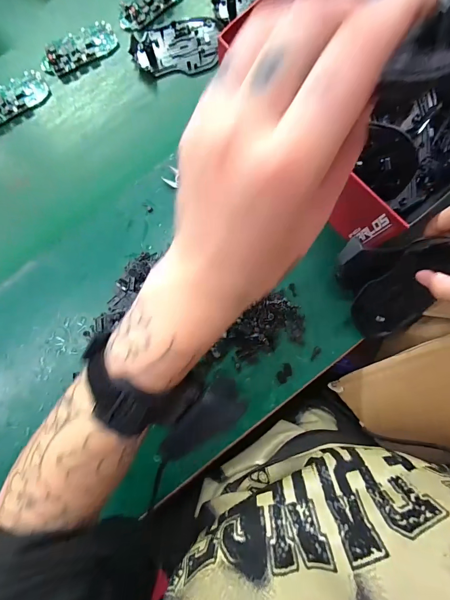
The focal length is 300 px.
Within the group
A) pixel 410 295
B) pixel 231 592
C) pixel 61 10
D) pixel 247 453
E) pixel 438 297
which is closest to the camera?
pixel 231 592

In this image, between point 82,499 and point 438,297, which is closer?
point 82,499

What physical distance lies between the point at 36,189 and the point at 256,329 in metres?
0.335

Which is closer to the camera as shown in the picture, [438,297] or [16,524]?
[16,524]

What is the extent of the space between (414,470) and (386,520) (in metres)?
0.045

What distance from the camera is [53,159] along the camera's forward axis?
37.7cm

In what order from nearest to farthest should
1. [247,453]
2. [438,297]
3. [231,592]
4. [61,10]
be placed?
[231,592], [438,297], [247,453], [61,10]

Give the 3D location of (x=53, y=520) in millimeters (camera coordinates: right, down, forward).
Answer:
(-105, 134, 182)

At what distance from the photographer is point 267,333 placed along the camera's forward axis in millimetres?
318

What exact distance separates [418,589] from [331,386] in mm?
228

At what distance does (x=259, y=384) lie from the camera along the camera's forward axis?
0.319m

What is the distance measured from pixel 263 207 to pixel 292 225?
0.64 inches

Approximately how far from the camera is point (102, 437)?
17.8 centimetres

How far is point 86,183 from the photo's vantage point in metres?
0.390

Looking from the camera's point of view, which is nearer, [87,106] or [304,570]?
[304,570]

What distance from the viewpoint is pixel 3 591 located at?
167 millimetres

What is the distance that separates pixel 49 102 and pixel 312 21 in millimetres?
402

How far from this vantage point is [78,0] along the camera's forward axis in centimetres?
45.1

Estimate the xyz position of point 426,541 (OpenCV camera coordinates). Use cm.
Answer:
(11.6, 13.9, 17.2)

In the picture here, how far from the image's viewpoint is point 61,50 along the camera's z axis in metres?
0.370

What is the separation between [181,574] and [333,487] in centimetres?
11.9

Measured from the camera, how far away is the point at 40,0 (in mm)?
435

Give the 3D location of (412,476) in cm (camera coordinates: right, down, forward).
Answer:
(13.1, 12.3, 20.9)
